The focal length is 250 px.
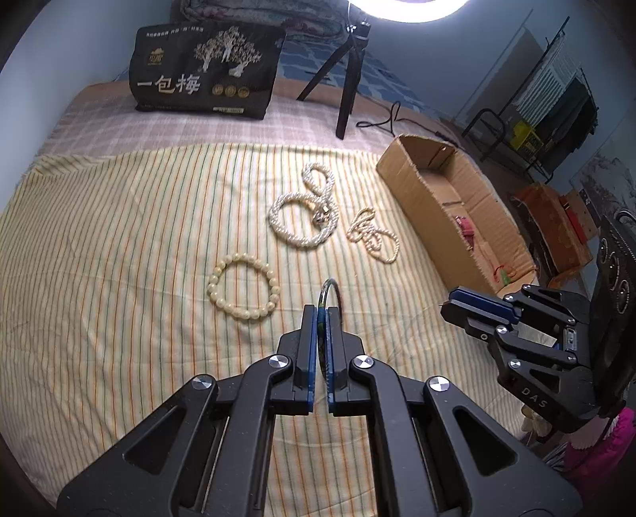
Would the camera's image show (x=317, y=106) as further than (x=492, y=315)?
Yes

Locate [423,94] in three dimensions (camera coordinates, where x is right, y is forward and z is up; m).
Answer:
(0.844, 1.554, 1.266)

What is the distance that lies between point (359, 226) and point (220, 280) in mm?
160

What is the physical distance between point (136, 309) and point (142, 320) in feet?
0.038

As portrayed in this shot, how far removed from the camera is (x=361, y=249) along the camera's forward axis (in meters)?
0.257

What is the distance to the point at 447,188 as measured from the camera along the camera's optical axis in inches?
14.82

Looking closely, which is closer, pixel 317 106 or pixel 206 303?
pixel 206 303

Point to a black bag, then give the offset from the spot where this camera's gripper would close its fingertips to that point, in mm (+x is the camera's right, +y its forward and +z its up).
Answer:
[203,72], offset (-163, 118, 287)

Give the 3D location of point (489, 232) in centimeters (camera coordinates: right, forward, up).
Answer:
(28.6, 33.7, 3.1)

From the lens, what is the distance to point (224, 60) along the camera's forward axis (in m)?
0.244

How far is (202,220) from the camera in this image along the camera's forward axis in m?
0.216

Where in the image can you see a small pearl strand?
(374, 237)

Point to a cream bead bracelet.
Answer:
[243, 286]

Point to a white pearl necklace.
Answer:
[306,215]

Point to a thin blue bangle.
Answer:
(326, 286)

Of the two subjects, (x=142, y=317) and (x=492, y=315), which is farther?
(x=142, y=317)

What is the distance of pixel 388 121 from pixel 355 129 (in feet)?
0.413

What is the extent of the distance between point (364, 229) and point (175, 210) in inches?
7.98

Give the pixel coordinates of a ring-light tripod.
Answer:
(350, 80)

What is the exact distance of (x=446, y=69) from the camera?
52.02 inches

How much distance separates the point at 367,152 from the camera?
0.358 metres

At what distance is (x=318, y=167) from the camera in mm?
298

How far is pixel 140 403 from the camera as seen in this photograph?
12.2cm
